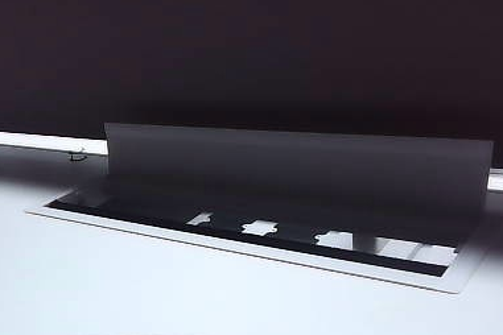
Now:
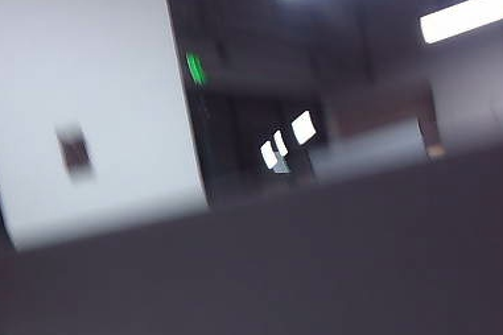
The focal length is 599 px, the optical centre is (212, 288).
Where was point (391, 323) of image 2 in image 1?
out of view
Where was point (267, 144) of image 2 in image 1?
out of view
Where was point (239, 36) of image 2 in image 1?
out of view
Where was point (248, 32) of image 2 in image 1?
out of view
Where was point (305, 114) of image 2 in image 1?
out of view
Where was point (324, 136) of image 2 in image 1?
out of view
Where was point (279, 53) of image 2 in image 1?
out of view
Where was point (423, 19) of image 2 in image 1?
out of view
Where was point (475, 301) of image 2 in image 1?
out of view
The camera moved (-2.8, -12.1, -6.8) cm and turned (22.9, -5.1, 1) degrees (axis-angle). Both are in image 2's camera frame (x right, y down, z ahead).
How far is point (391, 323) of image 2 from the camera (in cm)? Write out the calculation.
Match in image 1: out of view, so can't triangulate
Depth ≈ 49.6 cm
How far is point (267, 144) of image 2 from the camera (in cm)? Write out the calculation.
Match in image 1: out of view, so can't triangulate
Depth ≈ 493.4 cm
